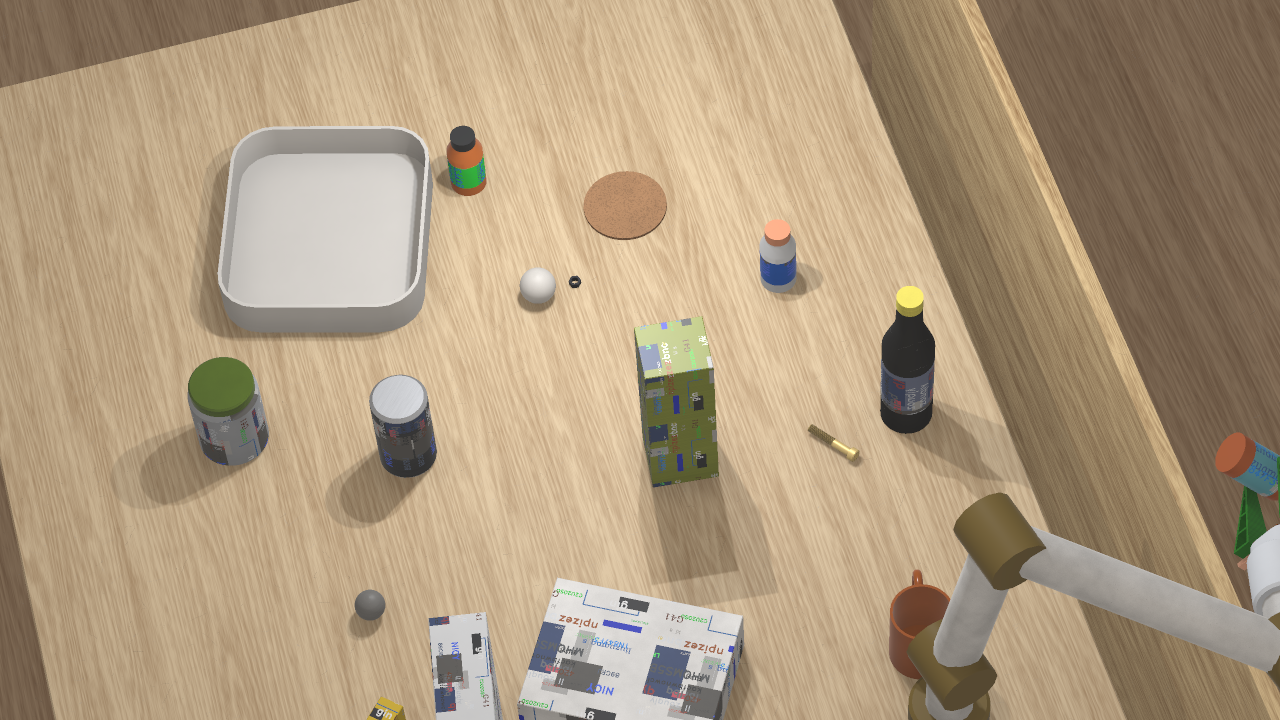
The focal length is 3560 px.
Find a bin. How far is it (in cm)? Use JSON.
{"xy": [326, 229], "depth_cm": 428.7}
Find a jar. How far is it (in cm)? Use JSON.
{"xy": [227, 411], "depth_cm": 401.4}
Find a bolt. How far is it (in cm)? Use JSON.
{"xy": [835, 443], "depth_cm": 407.3}
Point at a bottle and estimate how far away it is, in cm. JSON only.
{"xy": [778, 257], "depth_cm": 415.1}
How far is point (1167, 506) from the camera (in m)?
3.94
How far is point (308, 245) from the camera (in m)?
4.27
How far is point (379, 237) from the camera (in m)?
4.28
